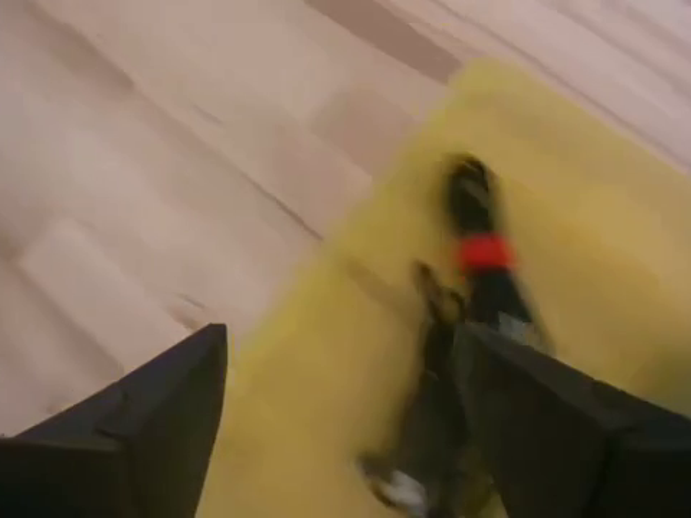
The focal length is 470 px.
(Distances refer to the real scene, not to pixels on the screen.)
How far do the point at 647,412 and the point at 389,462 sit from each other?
199 millimetres

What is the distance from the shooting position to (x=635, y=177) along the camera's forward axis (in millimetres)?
289

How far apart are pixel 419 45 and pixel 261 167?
4.91 inches

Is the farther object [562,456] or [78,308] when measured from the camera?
[78,308]

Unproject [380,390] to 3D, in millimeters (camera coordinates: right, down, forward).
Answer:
(19, 74, 267)

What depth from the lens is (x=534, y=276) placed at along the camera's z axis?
278mm

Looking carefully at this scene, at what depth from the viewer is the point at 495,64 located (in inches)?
11.68

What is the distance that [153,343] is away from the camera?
0.266m

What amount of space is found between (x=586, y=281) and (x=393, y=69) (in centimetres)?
16.9

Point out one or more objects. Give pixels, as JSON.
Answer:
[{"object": "red band", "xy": [481, 258]}]

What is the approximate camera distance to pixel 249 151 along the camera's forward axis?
0.932ft

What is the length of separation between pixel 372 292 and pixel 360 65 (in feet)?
0.464

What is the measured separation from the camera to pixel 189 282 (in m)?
0.272

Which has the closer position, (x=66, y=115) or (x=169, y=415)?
(x=169, y=415)

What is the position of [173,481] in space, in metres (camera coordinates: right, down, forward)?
(-0.027, 0.035, 0.070)

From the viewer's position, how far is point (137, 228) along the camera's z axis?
275mm

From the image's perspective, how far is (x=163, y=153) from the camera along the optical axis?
282mm

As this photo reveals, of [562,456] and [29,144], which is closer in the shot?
[562,456]
